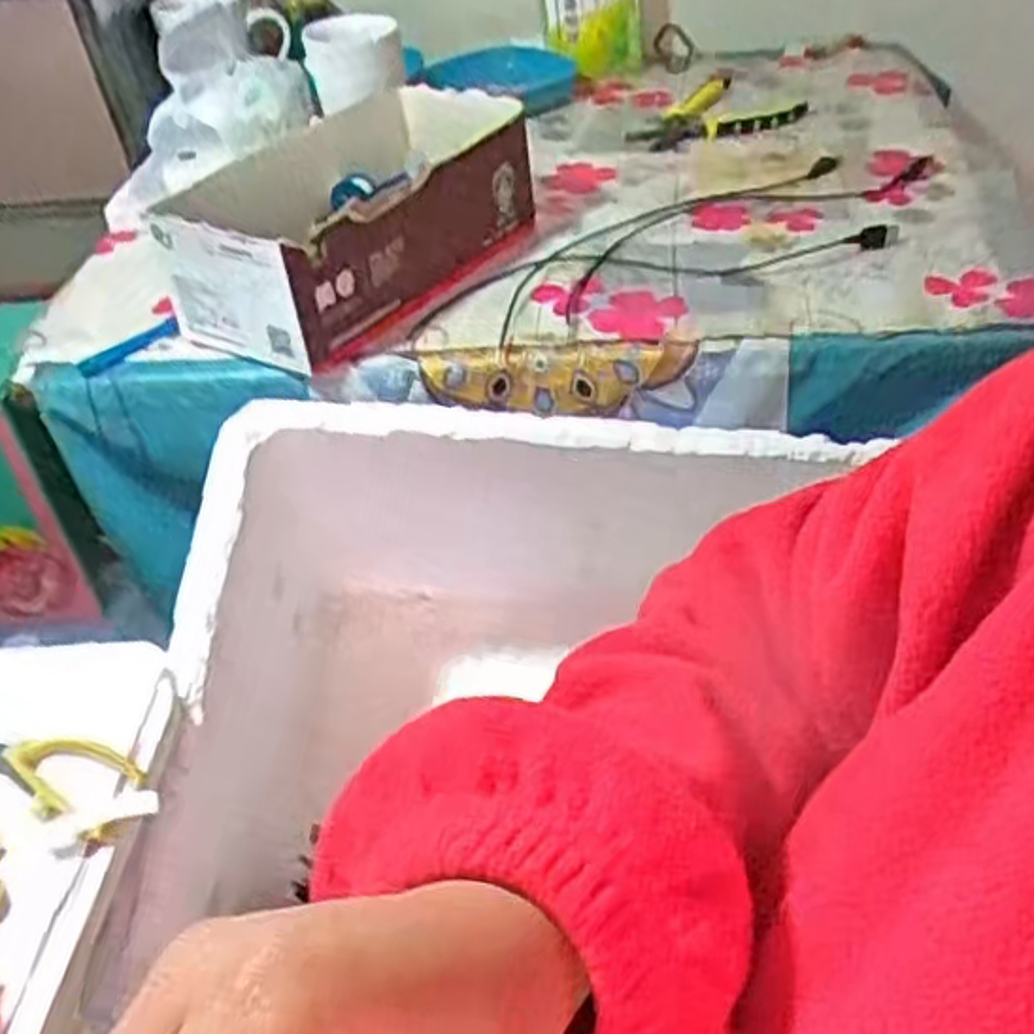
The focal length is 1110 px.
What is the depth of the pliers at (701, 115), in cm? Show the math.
Edges: (625, 138), (808, 104)
Actual span across the view ~ 17.3 cm
Span in the image = sqrt((808 - 625)**2 + (138 - 104)**2) = 186 px
Depth = focal length * actual span / span in the image = 1110 * 17.3 / 186 = 103.2 cm
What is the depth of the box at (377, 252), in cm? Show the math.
Edges: (175, 316), (528, 139)
Actual span across the view ~ 28.2 cm
Span in the image = sqrt((528 - 175)**2 + (316 - 139)**2) = 395 px
Depth = focal length * actual span / span in the image = 1110 * 28.2 / 395 = 79.2 cm
